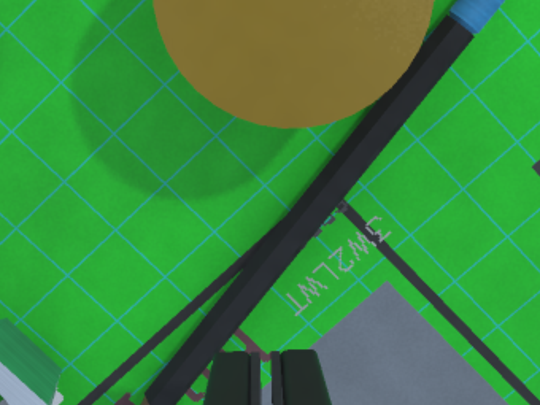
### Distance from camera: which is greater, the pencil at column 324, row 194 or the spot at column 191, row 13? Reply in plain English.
Measured from the camera, the farther of the pencil at column 324, row 194 and the spot at column 191, row 13 is the pencil at column 324, row 194.

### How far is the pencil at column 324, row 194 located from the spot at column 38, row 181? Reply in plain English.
Measured in 3D, the distance from the pencil at column 324, row 194 to the spot at column 38, row 181 is 6.6 centimeters.

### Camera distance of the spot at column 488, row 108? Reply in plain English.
The range from the camera to the spot at column 488, row 108 is 19.9 centimeters.

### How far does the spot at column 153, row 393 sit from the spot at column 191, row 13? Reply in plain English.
The actual distance between the spot at column 191, row 13 and the spot at column 153, row 393 is close to 10.0 centimeters.

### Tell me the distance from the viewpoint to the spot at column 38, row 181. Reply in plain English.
The spot at column 38, row 181 lies at roughly 20.0 centimeters from the camera.

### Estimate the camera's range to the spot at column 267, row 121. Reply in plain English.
From where the picture was taken, the spot at column 267, row 121 is about 15.7 centimeters away.

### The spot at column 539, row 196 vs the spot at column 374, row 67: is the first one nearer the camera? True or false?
False

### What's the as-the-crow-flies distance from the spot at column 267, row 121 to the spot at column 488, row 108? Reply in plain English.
Measured point to point, the spot at column 267, row 121 and the spot at column 488, row 108 are 6.6 centimeters apart.

